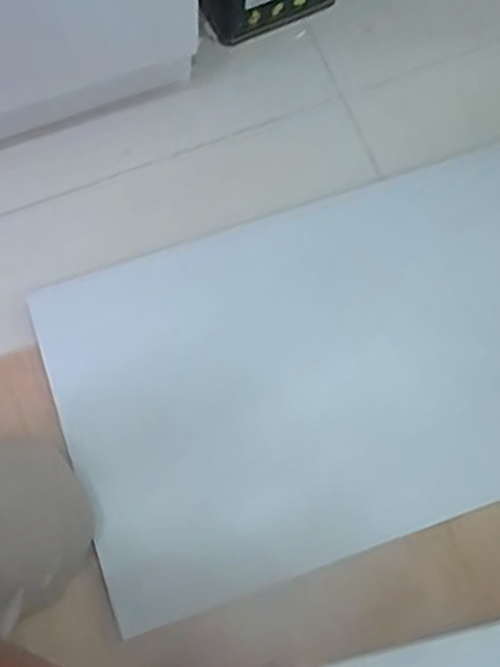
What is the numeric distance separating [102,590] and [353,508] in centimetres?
27.2

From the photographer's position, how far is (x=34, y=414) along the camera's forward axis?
769 mm

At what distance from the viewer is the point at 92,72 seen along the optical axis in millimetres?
787

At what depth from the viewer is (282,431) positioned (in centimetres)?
77.7

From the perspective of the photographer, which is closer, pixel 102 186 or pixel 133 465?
pixel 133 465

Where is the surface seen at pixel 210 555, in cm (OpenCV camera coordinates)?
(-4.1, 23.1, 74.4)

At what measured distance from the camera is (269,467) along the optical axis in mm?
769

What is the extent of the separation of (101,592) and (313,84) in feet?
2.127

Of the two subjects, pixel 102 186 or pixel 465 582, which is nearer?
pixel 465 582

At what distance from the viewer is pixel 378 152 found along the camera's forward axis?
0.919 m

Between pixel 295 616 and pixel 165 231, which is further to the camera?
pixel 165 231

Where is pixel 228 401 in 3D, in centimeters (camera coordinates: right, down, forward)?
(-2.4, 7.5, 78.7)

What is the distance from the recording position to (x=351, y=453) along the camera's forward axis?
0.767 meters

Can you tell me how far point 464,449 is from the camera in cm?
75.8

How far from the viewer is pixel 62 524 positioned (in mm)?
636

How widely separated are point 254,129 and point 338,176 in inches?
4.64

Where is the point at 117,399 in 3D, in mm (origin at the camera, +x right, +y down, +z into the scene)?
(-144, 72, 781)

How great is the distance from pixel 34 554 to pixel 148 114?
550 millimetres

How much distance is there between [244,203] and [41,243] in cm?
25.0

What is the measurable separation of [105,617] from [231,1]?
706 mm

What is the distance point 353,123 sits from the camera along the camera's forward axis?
0.920m
